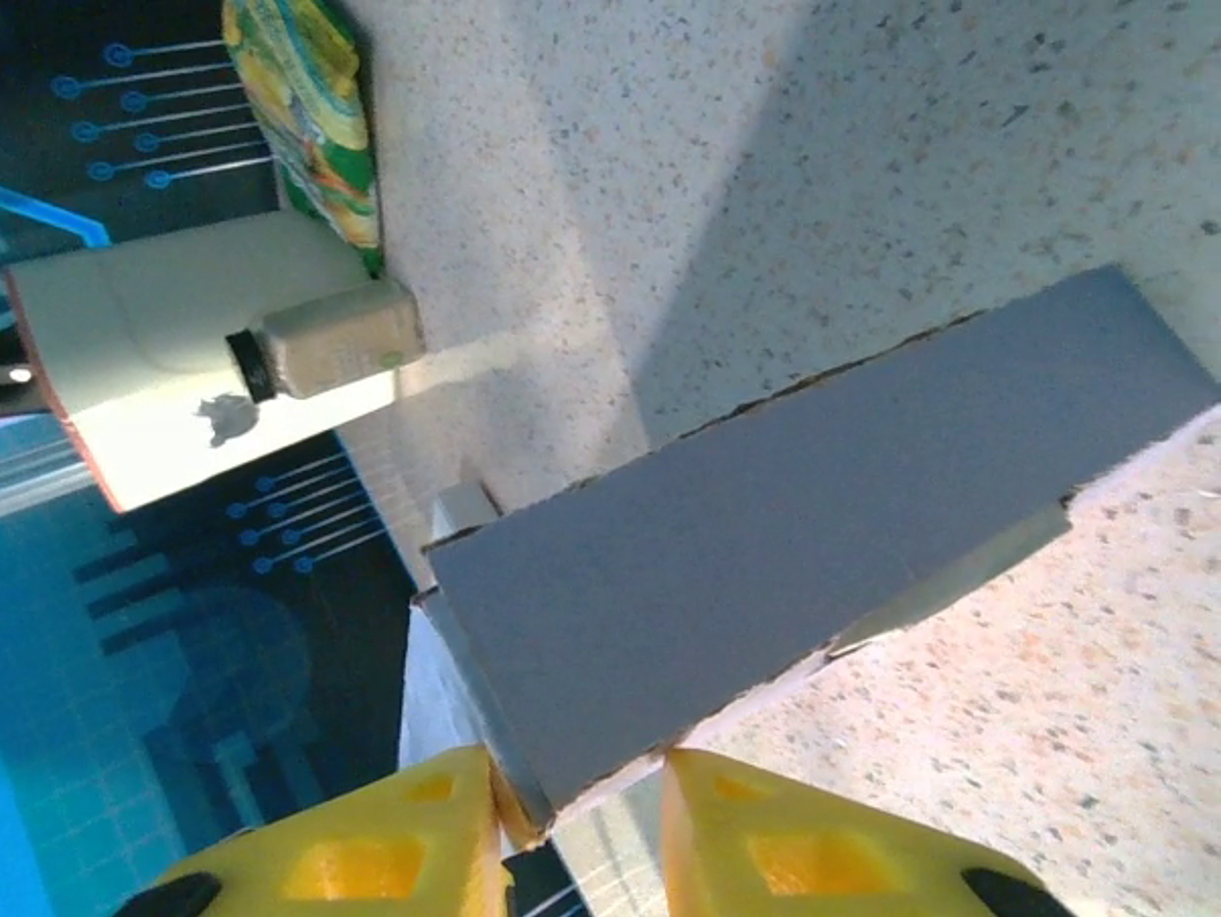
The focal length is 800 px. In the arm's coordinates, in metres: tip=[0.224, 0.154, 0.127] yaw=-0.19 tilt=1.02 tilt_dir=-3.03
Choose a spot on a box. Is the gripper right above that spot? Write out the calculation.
Box: at (816, 550)
Going straight down, the gripper lands at: (1150, 442)
Offset right in the picture ≈ -0.001 m
Offset up in the picture ≈ 0.018 m (as if seen from straight overhead; perspective puts the point's pixel below the landing spot)
Picture right, in the arm's axes = (cos(yaw), sin(yaw)) = (cos(-0.19), sin(-0.19)) = (0.982, -0.189)
Picture up, in the arm's axes = (-sin(yaw), cos(yaw)) = (0.189, 0.982)
Move = offset right × picture right + offset up × picture up = -0.001 × (0.982, -0.189) + 0.018 × (0.189, 0.982) = (0.002, 0.018) m
Target = tip + move = (0.224, 0.154) + (0.002, 0.018) = (0.226, 0.172) m
Length of the move = √(0.002² + 0.018²) = 0.018 m
Lined up (within 0.02 m)? 0.018 < 0.02, so yes
